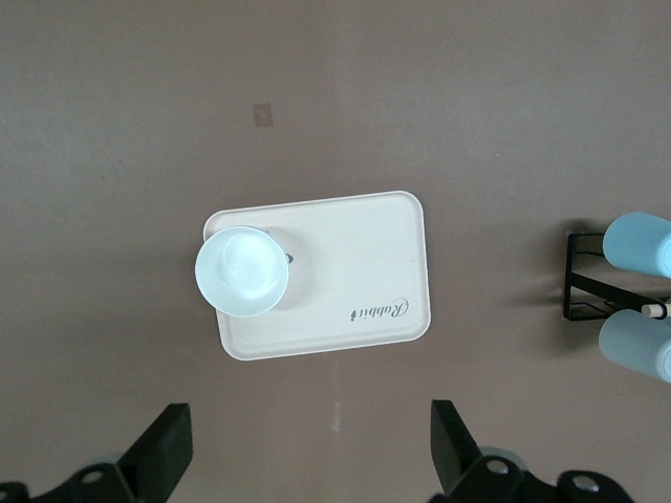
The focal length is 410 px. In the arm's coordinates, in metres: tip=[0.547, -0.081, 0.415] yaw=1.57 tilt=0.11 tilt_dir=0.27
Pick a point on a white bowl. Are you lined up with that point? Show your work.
White bowl: pixel (241, 262)
Going straight down, the gripper lands at: (322, 243)
Error right in the image: about -0.112 m
Error up in the image: about -0.020 m
Image right, in the arm's axes = (cos(yaw), sin(yaw)) = (cos(1.57), sin(1.57)) = (0.001, 1.000)
Image up, in the arm's axes = (-sin(yaw), cos(yaw)) = (-1.000, 0.001)
Move = error right * image right + error up * image up = -0.112 * (0.001, 1.000) + (-0.020) * (-1.000, 0.001) = (0.020, -0.112) m
Goal = tip + move = (0.547, -0.081) + (0.020, -0.112) = (0.567, -0.193) m
Distance to move = sqrt(0.020^2 + (-0.112)^2) = 0.114 m
Lined up (within 0.02 m)? 0.114 >= 0.02, so no
